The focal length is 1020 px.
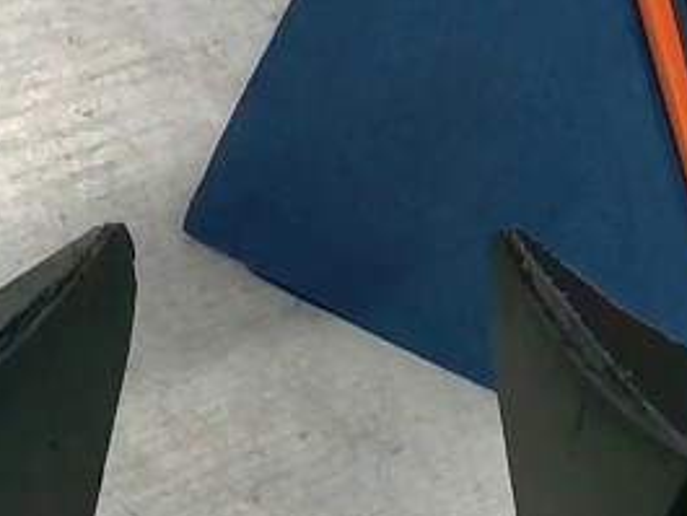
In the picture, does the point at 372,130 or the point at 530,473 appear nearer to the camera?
the point at 530,473

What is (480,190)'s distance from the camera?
0.255 m

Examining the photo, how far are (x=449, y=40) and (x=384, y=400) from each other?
9.0 centimetres

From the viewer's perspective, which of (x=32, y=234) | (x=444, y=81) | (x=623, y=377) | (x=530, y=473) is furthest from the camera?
(x=444, y=81)

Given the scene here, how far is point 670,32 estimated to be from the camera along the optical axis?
260 millimetres

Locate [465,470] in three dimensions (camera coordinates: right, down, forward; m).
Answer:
(0.030, 0.052, 0.260)

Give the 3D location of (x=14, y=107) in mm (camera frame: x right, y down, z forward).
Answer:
(-74, -34, 227)

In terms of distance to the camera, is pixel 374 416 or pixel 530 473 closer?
pixel 530 473

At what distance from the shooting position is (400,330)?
0.826ft

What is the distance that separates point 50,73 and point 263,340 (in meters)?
0.079

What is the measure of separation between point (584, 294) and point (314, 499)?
0.150m

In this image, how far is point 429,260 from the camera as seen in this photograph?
25.2 cm

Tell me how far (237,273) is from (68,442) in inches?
4.94

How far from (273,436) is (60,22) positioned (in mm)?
108

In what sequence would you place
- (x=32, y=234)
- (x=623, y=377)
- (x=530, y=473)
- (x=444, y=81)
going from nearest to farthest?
(x=623, y=377) < (x=530, y=473) < (x=32, y=234) < (x=444, y=81)

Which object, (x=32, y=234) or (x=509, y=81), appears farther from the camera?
(x=509, y=81)

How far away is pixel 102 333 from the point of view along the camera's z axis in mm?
132

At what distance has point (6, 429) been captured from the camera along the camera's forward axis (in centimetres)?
9.7

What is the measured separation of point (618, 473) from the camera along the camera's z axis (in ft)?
0.267

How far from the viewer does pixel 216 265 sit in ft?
0.791

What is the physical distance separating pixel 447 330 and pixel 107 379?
5.16 inches

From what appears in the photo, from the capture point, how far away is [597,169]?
0.262 metres

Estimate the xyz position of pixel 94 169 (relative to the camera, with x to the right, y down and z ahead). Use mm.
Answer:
(-57, -20, 233)
